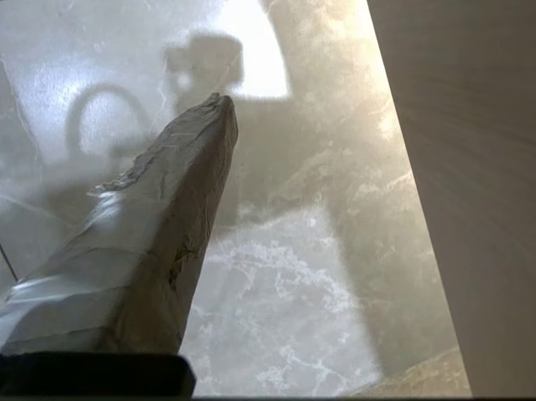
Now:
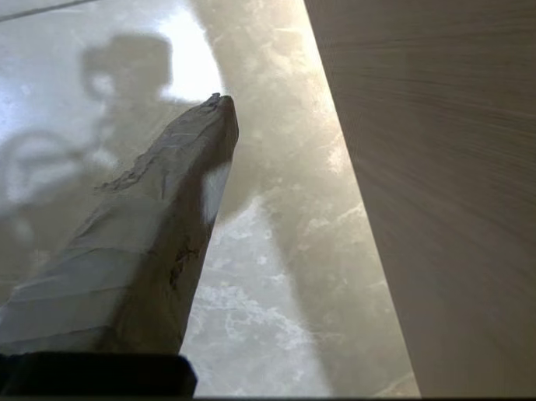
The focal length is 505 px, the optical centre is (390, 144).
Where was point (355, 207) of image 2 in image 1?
[405, 174]
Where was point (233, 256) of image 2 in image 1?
[284, 217]
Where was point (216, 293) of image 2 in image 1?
[267, 251]
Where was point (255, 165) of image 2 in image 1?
[306, 127]
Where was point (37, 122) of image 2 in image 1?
[107, 78]
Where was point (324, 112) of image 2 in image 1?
[376, 77]
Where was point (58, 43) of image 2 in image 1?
[127, 3]
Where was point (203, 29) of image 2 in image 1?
out of view
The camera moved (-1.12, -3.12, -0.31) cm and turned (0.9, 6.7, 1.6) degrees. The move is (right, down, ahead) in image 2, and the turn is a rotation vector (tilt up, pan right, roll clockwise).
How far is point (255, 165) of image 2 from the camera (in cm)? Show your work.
In image 1: (306, 127)
Lens distortion: small
Corrected for the turn = (306, 127) rotated by (-0.9, -6.7, -1.6) degrees = (244, 138)
Disparity in y = 138 - 165 = -27 px
Pixels from centre = 138 - 144 = -6 px
Depth = (focal length · move down - pixels from centre · move ahead) / disparity = (505 · (-3.12) - (-6) · (-0.31)) / (-27) = (-1575.6 - 1.86) / (-27) = -1577.46 / (-27) = 58.4 cm
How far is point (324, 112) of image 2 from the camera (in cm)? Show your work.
In image 1: (376, 77)
Lens distortion: small
Corrected for the turn = (376, 77) rotated by (-0.9, -6.7, -1.6) degrees = (315, 86)
Disparity in y = 86 - 112 = -26 px
Pixels from centre = 86 - 144 = -58 px
Depth = (focal length · move down - pixels from centre · move ahead) / disparity = (505 · (-3.12) - (-58) · (-0.31)) / (-26) = (-1575.6 - 17.98) / (-26) = -1593.58 / (-26) = 61.3 cm
